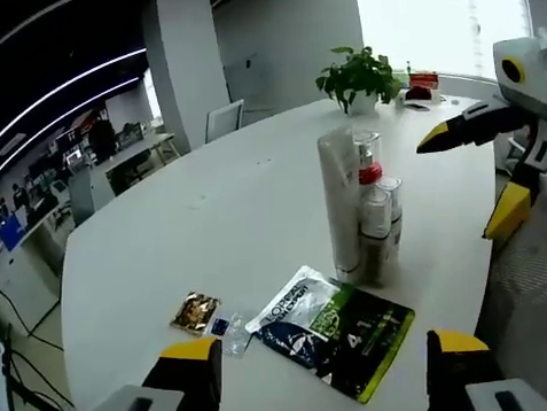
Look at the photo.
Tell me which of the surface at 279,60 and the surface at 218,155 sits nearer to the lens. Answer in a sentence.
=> The closer one is the surface at 218,155.
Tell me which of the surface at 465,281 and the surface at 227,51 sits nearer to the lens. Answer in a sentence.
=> The closer one is the surface at 465,281.
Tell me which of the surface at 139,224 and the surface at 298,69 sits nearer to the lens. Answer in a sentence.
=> The closer one is the surface at 139,224.
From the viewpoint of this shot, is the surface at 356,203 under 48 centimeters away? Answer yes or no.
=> Yes.
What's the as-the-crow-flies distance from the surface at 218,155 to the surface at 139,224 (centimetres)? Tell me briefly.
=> Around 43.2 centimeters.
